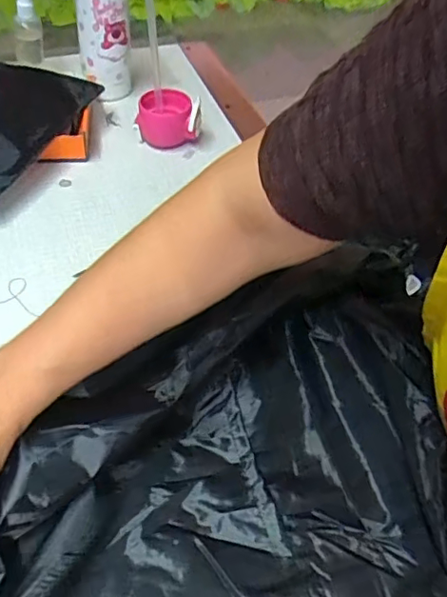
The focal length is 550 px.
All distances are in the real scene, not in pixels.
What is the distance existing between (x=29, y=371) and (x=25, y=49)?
62.5cm

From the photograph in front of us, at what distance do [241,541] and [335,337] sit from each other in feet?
0.578

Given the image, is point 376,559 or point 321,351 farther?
point 321,351

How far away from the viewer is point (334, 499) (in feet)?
1.335

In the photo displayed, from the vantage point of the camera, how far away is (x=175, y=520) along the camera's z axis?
387 mm

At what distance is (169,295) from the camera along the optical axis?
1.209ft

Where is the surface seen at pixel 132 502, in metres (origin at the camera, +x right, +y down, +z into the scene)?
(-0.067, 0.151, 0.395)

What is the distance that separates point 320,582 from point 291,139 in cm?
28.1

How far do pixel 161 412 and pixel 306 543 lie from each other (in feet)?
0.447

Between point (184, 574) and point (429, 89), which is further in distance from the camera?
point (184, 574)

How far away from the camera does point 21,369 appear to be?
1.104ft

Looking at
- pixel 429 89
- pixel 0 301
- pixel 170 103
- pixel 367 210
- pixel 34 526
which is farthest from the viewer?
pixel 170 103

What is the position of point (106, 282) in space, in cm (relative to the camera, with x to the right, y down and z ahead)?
(-7.6, -1.0, 35.2)

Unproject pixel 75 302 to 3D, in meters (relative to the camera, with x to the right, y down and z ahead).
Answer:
(-0.096, 0.003, 0.351)

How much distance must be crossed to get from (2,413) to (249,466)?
189 millimetres

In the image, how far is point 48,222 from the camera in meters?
0.601

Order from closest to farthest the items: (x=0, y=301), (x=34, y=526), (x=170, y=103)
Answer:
(x=34, y=526)
(x=0, y=301)
(x=170, y=103)

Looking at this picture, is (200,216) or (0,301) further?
(0,301)

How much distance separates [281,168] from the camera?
322 millimetres

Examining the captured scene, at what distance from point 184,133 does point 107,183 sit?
0.119 meters

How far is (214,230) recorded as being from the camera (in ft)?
1.169

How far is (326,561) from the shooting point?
377 millimetres

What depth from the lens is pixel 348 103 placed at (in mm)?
287
